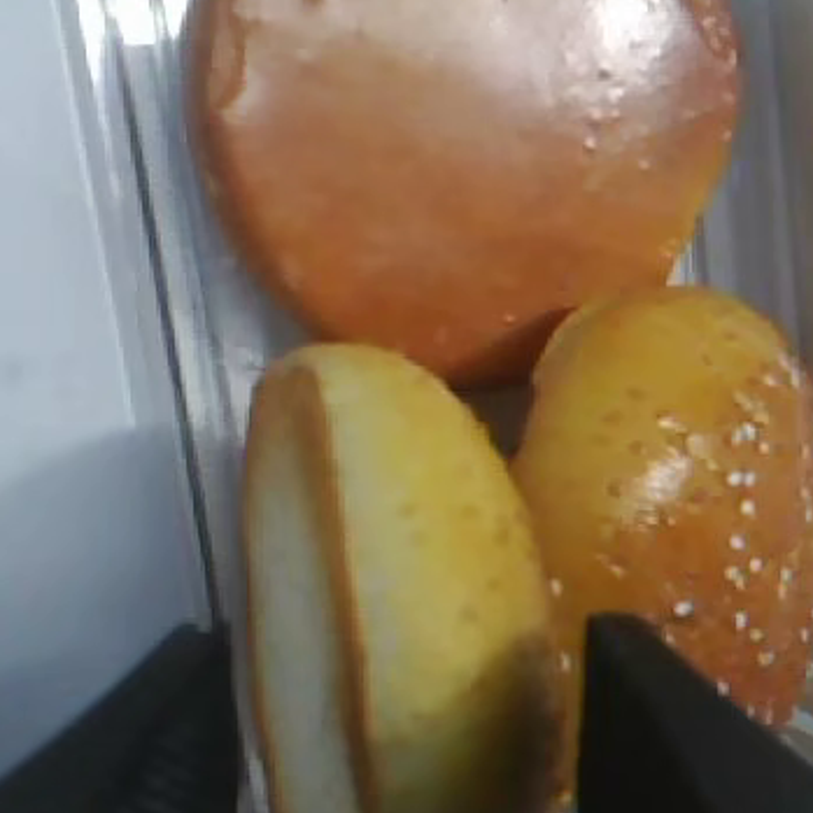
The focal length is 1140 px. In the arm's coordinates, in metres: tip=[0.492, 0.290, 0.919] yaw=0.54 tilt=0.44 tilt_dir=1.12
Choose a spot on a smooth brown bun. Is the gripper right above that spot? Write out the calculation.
Smooth brown bun: pixel (450, 159)
Going straight down, the gripper lands at: (408, 743)
Error right in the picture ≈ 0.034 m
Error up in the picture ≈ 0.070 m
Picture right, in the arm's axes = (cos(yaw), sin(yaw)) = (cos(0.54), sin(0.54)) = (0.858, 0.514)
Picture up, in the arm's axes = (-sin(yaw), cos(yaw)) = (-0.514, 0.858)
Move = error right × picture right + error up × picture up = 0.034 × (0.858, 0.514) + 0.070 × (-0.514, 0.858) = (-0.007, 0.078) m
Target = tip + move = (0.492, 0.290) + (-0.007, 0.078) = (0.485, 0.368) m
Length of the move = √((-0.007)² + 0.078²) = 0.078 m
Lined up (within 0.02 m)? 0.078 ≥ 0.02, so no
